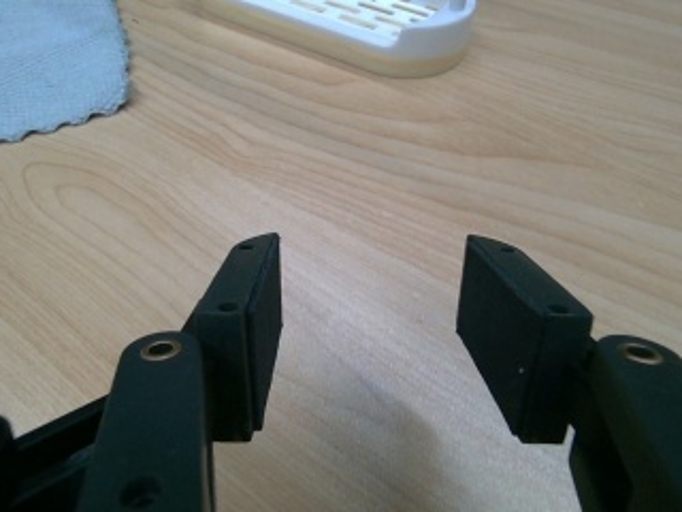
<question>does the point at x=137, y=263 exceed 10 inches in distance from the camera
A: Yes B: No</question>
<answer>B: No</answer>
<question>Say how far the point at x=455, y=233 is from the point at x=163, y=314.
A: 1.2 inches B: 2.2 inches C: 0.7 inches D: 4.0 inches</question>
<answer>D: 4.0 inches</answer>
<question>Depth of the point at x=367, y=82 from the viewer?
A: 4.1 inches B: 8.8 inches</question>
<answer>B: 8.8 inches</answer>
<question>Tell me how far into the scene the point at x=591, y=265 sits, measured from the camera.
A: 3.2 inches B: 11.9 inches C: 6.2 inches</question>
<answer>C: 6.2 inches</answer>
